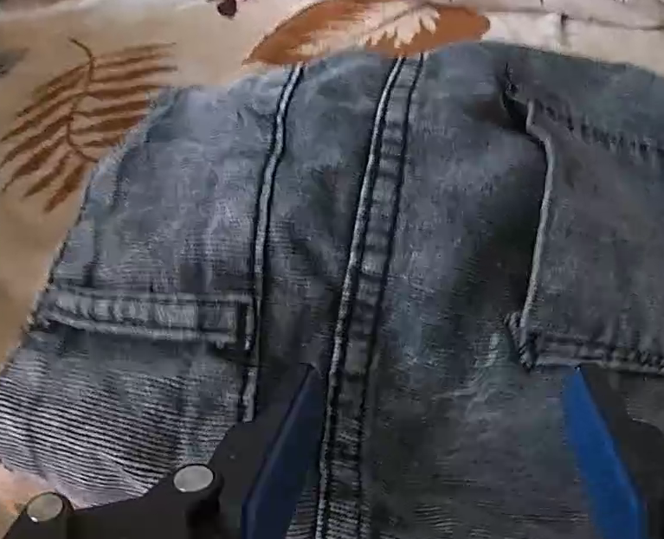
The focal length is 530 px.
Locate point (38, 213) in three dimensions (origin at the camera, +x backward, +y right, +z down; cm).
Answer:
(-21.6, -13.6, -2.3)

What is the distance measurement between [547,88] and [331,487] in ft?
0.551

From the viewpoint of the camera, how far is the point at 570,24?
33.5cm

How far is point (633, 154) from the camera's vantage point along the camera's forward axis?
185 millimetres

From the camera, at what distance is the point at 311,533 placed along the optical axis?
10.9 cm

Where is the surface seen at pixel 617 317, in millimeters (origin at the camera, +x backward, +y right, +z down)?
(-143, 85, 16)

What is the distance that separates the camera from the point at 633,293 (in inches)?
5.79

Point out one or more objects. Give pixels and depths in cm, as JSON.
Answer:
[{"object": "leaf-patterned bed cover", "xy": [43, 127], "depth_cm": 25.6}]

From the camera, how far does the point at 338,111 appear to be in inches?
6.33

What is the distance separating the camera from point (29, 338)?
0.130 metres

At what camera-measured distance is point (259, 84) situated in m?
0.182

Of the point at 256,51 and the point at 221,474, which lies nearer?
the point at 221,474

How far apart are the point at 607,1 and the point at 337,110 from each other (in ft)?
0.983

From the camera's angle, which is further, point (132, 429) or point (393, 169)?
point (393, 169)

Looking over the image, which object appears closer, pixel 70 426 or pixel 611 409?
pixel 611 409

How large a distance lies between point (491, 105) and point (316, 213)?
7.3 centimetres

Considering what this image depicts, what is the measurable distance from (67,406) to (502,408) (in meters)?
0.111

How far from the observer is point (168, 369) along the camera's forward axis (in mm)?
122
